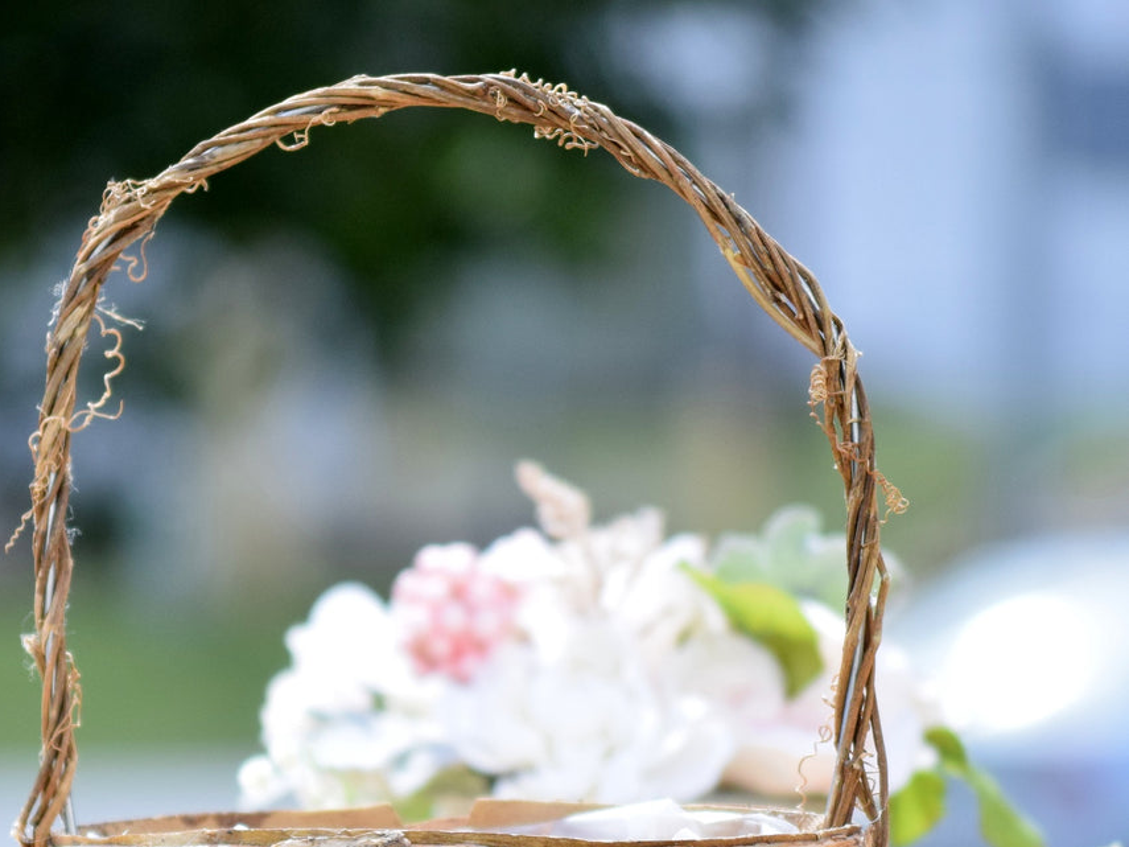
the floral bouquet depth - 65.5 centimetres
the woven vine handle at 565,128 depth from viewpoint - 51.2 centimetres
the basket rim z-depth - 51.0 centimetres
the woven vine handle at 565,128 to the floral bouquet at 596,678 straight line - 18.6 centimetres
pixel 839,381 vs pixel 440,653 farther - pixel 440,653
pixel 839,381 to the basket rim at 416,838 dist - 13.1 centimetres
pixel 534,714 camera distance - 65.2 centimetres
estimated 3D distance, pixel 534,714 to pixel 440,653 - 4.7 centimetres
